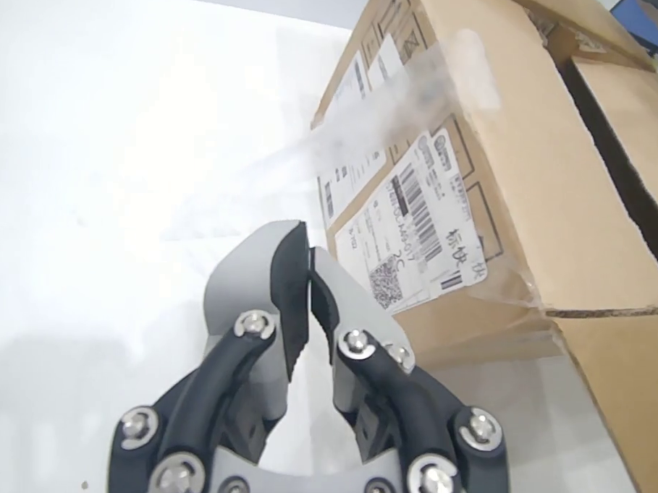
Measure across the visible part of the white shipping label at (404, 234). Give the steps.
Real size ~ 7.6 cm
Edge pixels: (386, 176), (425, 301)
Size in the image = sqrt((425 - 386)**2 + (301 - 176)**2) = 131 px
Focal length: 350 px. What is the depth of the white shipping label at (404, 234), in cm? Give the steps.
Depth = focal length * real size / size in the image = 350 * 7.6 / 131 = 20.3 cm
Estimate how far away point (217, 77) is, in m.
0.326
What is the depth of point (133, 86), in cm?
29.1
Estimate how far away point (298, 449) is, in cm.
21.8
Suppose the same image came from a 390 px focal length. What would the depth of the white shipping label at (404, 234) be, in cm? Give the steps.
Depth = focal length * real size / size in the image = 390 * 7.6 / 131 = 22.6 cm
